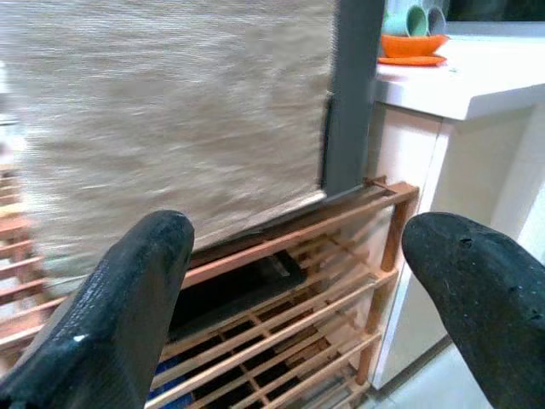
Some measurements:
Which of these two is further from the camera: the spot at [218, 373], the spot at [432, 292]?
the spot at [218, 373]

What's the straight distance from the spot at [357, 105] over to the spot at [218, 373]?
~40.2 centimeters

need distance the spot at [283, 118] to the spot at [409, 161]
~31.9 centimeters

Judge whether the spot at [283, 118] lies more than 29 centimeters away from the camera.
yes

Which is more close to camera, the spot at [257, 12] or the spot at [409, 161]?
the spot at [257, 12]

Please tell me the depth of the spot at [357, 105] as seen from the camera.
~43.3 centimeters

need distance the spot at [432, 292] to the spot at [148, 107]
~25.6 centimeters

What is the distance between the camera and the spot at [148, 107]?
~27.7 centimeters

